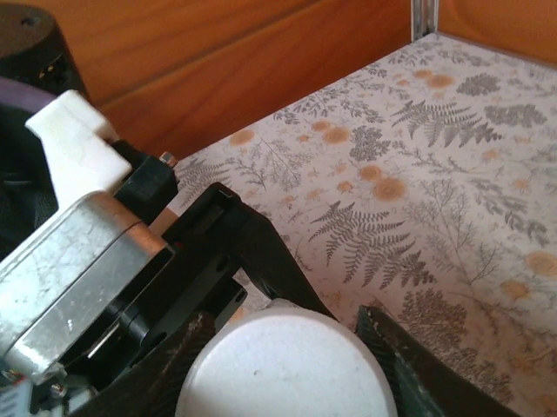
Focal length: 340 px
- pixel (312,187) depth value: 46.9 centimetres
- depth to pixel (367,165): 46.6 centimetres
- pixel (425,359) observed depth: 6.3 centimetres
